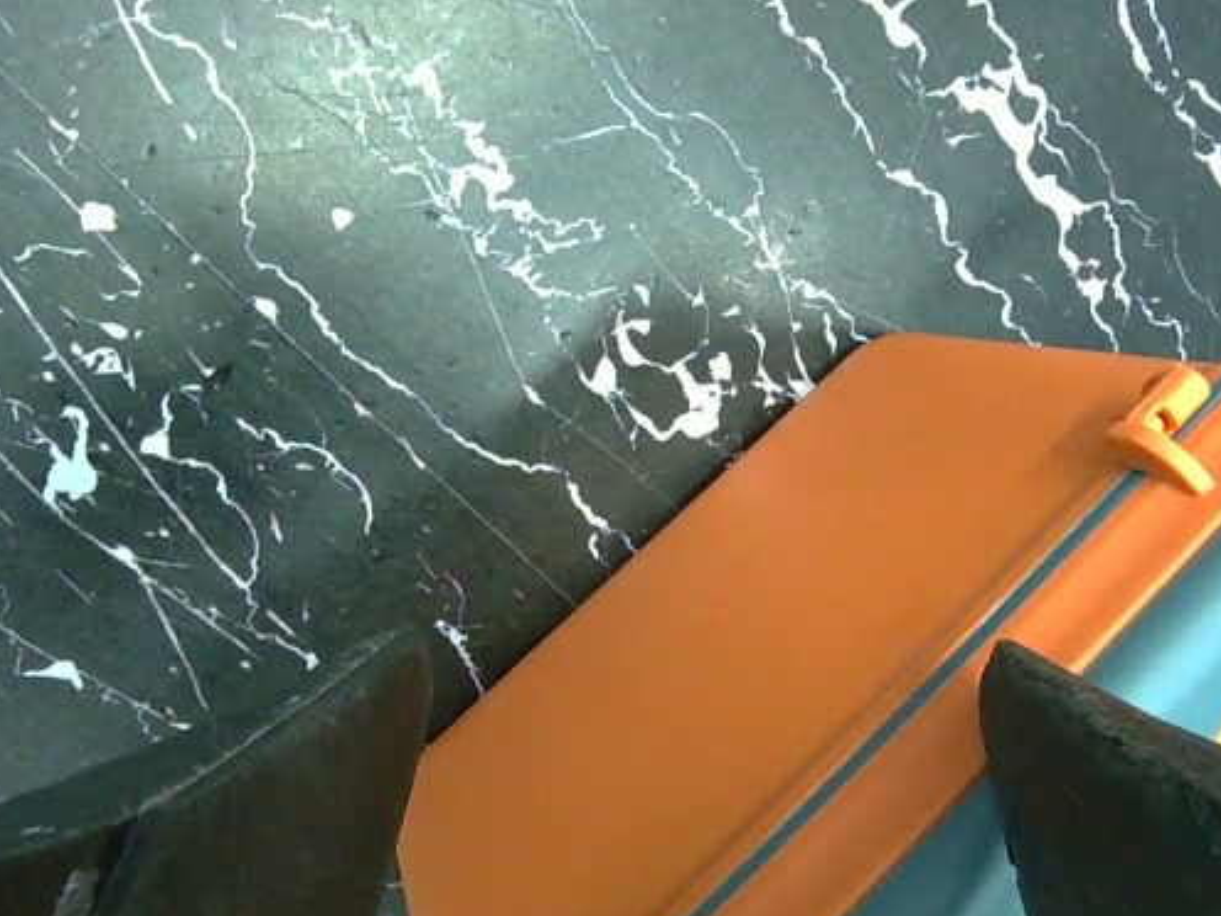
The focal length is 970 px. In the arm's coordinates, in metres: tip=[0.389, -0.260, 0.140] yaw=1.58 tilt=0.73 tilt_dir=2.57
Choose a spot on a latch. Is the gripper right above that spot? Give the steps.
Latch: pixel (1140, 441)
Spot straight below the gripper: (505, 493)
Gap right in the picture ≈ 0.080 m
Gap up in the picture ≈ 0.029 m
Picture right, in the arm's axes = (cos(yaw), sin(yaw)) = (cos(1.58), sin(1.58)) = (-0.009, 1.000)
Picture up, in the arm's axes = (-sin(yaw), cos(yaw)) = (-1.000, -0.009)
Move = gap right · picture right + gap up · picture up = 0.080 · (-0.009, 1.000) + 0.029 · (-1.000, -0.009) = (-0.030, 0.080) m
Target = tip + move = (0.389, -0.260) + (-0.030, 0.080) = (0.359, -0.180) m
Length of the move = √((-0.030)² + 0.080²) = 0.085 m
Lined up (within 0.02 m)? 0.085 ≥ 0.02, so no
